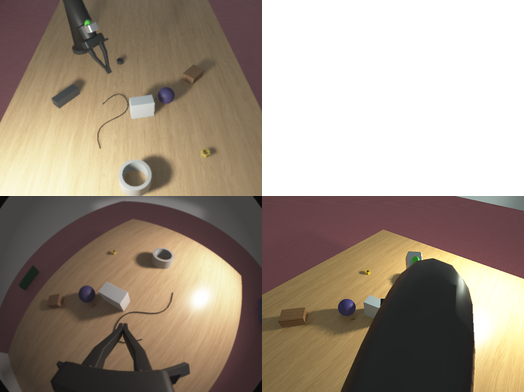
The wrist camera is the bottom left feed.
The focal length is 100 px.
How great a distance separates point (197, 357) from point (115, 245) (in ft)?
2.181

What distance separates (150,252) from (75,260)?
17.43 inches

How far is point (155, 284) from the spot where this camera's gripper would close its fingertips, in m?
0.262

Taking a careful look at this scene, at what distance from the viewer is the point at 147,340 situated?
287 mm

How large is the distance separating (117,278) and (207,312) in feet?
1.328

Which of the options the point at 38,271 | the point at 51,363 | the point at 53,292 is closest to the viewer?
the point at 51,363

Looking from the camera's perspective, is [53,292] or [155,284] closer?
[155,284]

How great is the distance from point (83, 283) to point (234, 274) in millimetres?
904

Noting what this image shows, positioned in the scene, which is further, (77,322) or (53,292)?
(53,292)

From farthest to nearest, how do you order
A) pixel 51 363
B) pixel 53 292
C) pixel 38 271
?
1. pixel 38 271
2. pixel 53 292
3. pixel 51 363

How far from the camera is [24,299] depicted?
49.04 inches

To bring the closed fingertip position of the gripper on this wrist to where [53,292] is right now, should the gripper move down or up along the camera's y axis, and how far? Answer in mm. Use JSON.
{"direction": "up", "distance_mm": 67}

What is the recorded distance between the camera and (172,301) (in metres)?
0.337

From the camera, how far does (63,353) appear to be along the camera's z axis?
0.273 metres

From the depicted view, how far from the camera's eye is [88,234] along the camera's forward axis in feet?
6.214

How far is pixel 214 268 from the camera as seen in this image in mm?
392

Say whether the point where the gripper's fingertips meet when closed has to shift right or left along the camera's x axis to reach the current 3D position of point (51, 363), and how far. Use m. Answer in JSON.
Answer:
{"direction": "left", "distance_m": 0.338}

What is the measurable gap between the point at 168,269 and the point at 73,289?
450mm

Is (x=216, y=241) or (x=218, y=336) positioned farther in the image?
(x=216, y=241)

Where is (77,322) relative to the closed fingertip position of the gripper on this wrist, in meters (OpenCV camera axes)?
(-0.198, 0.056, 0.170)

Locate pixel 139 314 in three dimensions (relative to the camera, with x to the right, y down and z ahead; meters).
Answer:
(0.029, 0.072, 0.328)

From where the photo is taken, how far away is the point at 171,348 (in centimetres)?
26.6

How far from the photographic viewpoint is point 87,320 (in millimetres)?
333

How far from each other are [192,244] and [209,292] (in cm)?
36.4

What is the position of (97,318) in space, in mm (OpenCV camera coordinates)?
(-122, 89, 334)

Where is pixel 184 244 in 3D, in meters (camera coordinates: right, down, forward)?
(0.335, -0.314, 0.489)

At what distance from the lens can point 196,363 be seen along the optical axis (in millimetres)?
224
